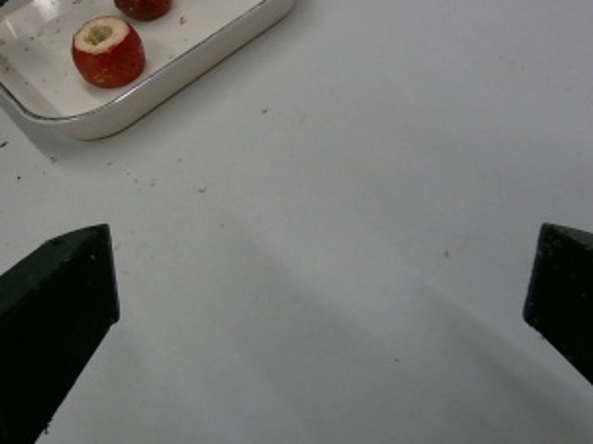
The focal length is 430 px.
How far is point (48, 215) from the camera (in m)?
0.16
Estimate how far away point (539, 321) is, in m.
0.08
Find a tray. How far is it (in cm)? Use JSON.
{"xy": [12, 38], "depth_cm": 22.8}
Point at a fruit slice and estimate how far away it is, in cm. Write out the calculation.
Pixel: (108, 52)
Endpoints: (108, 16), (108, 87)
Apparent size = 87 - 16 = 71 px
Physical size ~ 3.2 cm
Depth = focal length * physical size / apparent size = 430 * 3.2 / 71 = 19.4 cm
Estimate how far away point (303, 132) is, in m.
0.17
